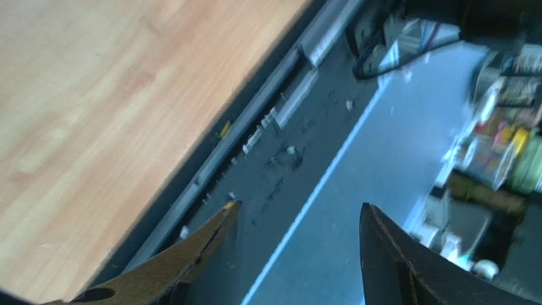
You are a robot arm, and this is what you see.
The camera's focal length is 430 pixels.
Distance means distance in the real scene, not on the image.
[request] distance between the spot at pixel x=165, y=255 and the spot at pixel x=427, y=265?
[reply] around 5.7 centimetres
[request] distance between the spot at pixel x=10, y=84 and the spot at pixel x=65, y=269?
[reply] around 10.3 centimetres
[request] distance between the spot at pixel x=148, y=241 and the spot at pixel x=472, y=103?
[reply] around 74.1 centimetres
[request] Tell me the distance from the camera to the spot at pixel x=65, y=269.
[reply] around 23.3 centimetres
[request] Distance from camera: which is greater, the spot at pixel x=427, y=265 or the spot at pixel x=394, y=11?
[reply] the spot at pixel x=394, y=11
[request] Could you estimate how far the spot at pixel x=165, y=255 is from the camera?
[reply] around 9.8 centimetres
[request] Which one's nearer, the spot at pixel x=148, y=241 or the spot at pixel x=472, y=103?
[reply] the spot at pixel x=148, y=241
